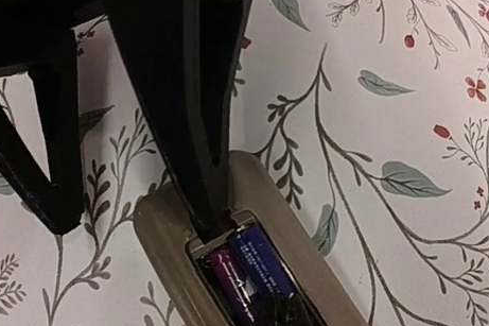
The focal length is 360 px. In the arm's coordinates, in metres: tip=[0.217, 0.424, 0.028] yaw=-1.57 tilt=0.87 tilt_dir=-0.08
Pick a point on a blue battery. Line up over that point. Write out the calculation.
Blue battery: at (255, 253)
Where the gripper would land: (274, 302)
Error right in the picture ≈ -0.007 m
Error up in the picture ≈ 0.016 m
Picture right, in the arm's axes = (cos(yaw), sin(yaw)) = (cos(-1.57), sin(-1.57)) = (0.001, -1.000)
Picture up, in the arm's axes = (-sin(yaw), cos(yaw)) = (1.000, 0.001)
Move = error right × picture right + error up × picture up = -0.007 × (0.001, -1.000) + 0.016 × (1.000, 0.001) = (0.016, 0.007) m
Goal = tip + move = (0.217, 0.424) + (0.016, 0.007) = (0.233, 0.431) m
Length of the move = √(0.016² + 0.007²) = 0.017 m
Lined up to begin with (within 0.02 m)? 0.017 < 0.02, so yes
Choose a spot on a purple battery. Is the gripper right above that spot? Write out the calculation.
Purple battery: at (238, 289)
Where the gripper would land: (274, 302)
Error right in the picture ≈ -0.012 m
Error up in the picture ≈ 0.006 m
Picture right, in the arm's axes = (cos(yaw), sin(yaw)) = (cos(-1.57), sin(-1.57)) = (0.001, -1.000)
Picture up, in the arm's axes = (-sin(yaw), cos(yaw)) = (1.000, 0.001)
Move = error right × picture right + error up × picture up = -0.012 × (0.001, -1.000) + 0.006 × (1.000, 0.001) = (0.006, 0.012) m
Goal = tip + move = (0.217, 0.424) + (0.006, 0.012) = (0.223, 0.436) m
Length of the move = √(0.006² + 0.012²) = 0.013 m
Lined up (within 0.02 m)? 0.013 < 0.02, so yes
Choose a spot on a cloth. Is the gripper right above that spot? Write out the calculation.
Cloth: at (424, 103)
Where the gripper would land: (274, 302)
Error right in the picture ≈ 0.070 m
Error up in the picture ≈ 0.081 m
Picture right, in the arm's axes = (cos(yaw), sin(yaw)) = (cos(-1.57), sin(-1.57)) = (0.001, -1.000)
Picture up, in the arm's axes = (-sin(yaw), cos(yaw)) = (1.000, 0.001)
Move = error right × picture right + error up × picture up = 0.070 × (0.001, -1.000) + 0.081 × (1.000, 0.001) = (0.081, -0.070) m
Goal = tip + move = (0.217, 0.424) + (0.081, -0.070) = (0.298, 0.354) m
Length of the move = √(0.081² + (-0.070)²) = 0.107 m
Lined up (within 0.02 m)? 0.107 ≥ 0.02, so no
